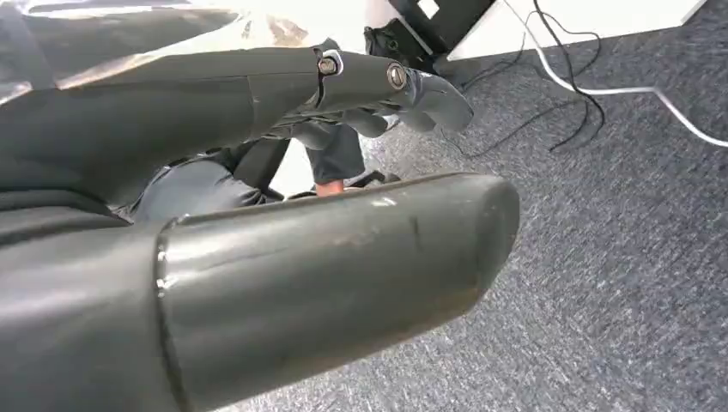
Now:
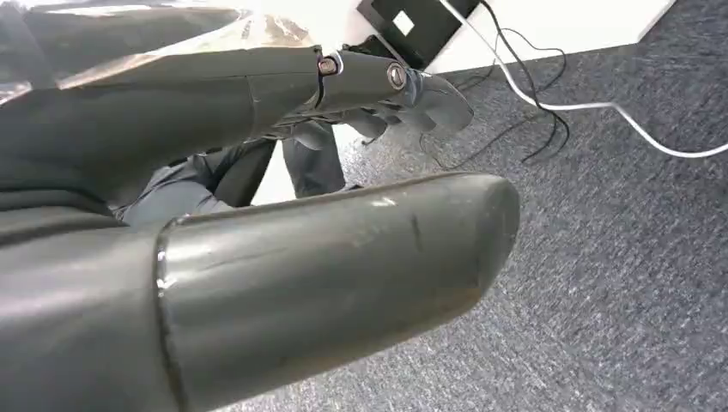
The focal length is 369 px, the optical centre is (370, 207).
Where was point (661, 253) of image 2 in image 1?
[701, 248]
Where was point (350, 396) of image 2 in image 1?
[364, 382]
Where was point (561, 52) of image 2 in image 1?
[595, 36]
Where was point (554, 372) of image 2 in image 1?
[579, 368]
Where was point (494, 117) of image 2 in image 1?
[520, 104]
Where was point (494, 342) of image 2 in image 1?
[515, 335]
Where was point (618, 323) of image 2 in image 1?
[651, 319]
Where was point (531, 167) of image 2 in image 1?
[560, 156]
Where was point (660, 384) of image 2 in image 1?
[696, 385]
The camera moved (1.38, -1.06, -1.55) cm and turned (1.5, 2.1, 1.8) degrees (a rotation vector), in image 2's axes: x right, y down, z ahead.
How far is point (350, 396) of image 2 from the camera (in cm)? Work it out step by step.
Match in image 1: (364, 382)
Lens distortion: small
Without the rotation = (364, 382) rotated by (-1.5, -2.1, -1.8) degrees = (356, 394)
Disparity in x = 356 - 350 = 6 px, too small to triangulate
Depth ≈ 76.8 cm
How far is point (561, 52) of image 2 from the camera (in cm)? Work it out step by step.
Match in image 1: (595, 36)
Lens distortion: small
Without the rotation = (595, 36) rotated by (-1.5, -2.1, -1.8) degrees = (569, 44)
Disparity in x = 569 - 561 = 8 px, too small to triangulate
Depth ≈ 87.8 cm
